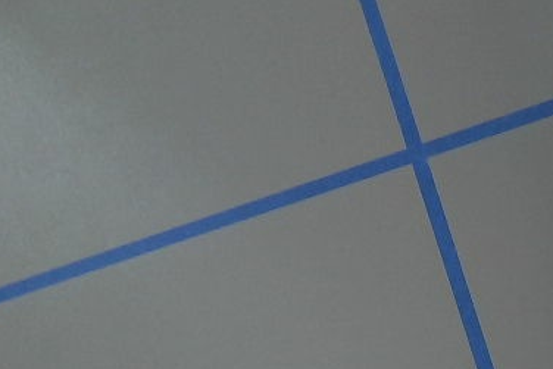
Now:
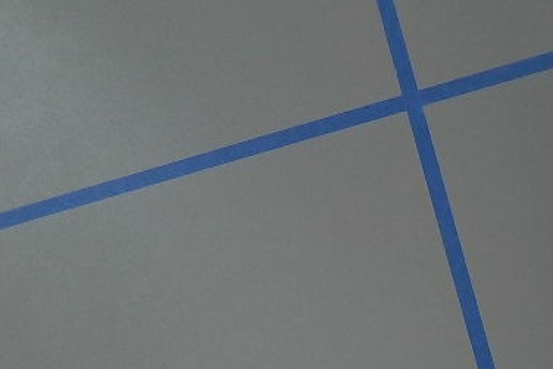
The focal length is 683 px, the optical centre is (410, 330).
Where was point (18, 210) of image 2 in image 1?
[46, 274]
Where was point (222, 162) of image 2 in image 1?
[237, 220]
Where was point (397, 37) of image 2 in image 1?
[400, 92]
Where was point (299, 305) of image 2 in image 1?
[315, 355]
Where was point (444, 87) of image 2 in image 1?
[448, 139]
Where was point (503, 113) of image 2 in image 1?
[506, 162]
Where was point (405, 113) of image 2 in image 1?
[410, 166]
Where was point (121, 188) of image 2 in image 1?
[142, 249]
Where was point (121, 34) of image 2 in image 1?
[137, 102]
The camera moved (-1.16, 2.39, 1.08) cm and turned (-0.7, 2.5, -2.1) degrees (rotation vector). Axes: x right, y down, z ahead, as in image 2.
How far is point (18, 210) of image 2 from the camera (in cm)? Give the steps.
In image 1: (46, 274)
Lens distortion: small
Corrected for the turn = (46, 274) rotated by (0.7, -2.5, 2.1) degrees = (9, 250)
Disparity in y = 250 − 210 = 40 px
Pixels from centre = 250 − 330 = -80 px
Depth = (focal length × move down − pixels from centre × move ahead) ÷ disparity = (683 × 2.39 − (-80) × 1.08) ÷ 40 = (1632.37 − (-86.4)) ÷ 40 = 1718.77 ÷ 40 = 43.0 cm
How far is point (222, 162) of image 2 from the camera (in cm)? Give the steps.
In image 1: (237, 220)
Lens distortion: small
Corrected for the turn = (237, 220) rotated by (0.7, -2.5, 2.1) degrees = (209, 203)
Disparity in y = 203 − 162 = 41 px
Pixels from centre = 203 − 330 = -127 px
Depth = (focal length × move down − pixels from centre × move ahead) ÷ disparity = (683 × 2.39 − (-127) × 1.08) ÷ 41 = (1632.37 − (-137.16)) ÷ 41 = 1769.53 ÷ 41 = 43.2 cm
